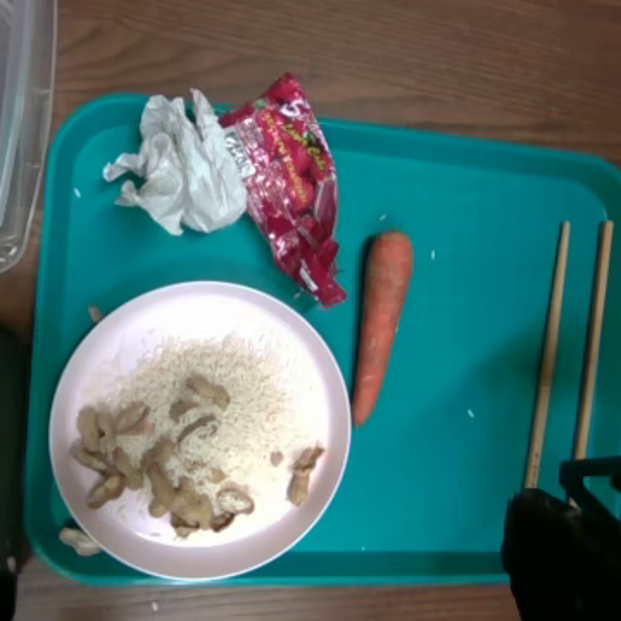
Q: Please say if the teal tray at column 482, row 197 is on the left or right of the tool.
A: Right
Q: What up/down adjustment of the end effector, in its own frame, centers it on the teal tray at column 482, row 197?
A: Down: 29 mm
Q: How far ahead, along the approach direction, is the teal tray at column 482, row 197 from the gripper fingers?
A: About 321 mm
